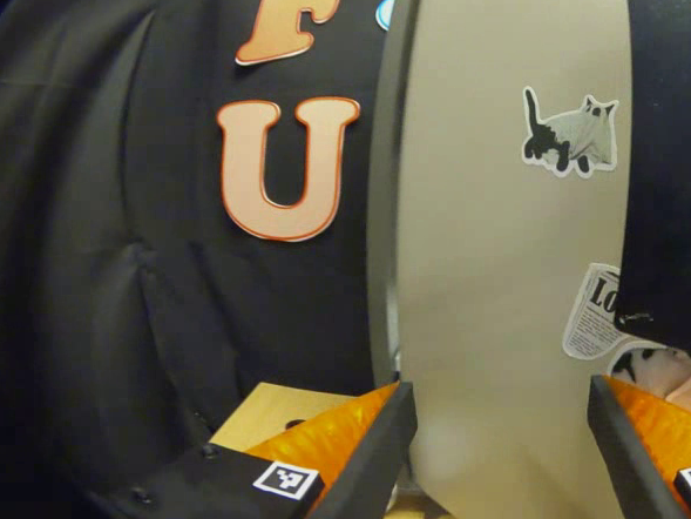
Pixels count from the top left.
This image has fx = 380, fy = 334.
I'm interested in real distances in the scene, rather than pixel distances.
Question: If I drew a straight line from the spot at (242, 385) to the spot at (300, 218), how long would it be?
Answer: 0.492 m.

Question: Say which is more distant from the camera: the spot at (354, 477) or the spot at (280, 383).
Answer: The spot at (280, 383).

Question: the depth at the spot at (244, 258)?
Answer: 0.766 m.

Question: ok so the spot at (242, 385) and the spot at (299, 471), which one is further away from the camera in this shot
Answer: The spot at (242, 385).

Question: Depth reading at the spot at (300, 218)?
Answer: 0.707 m.

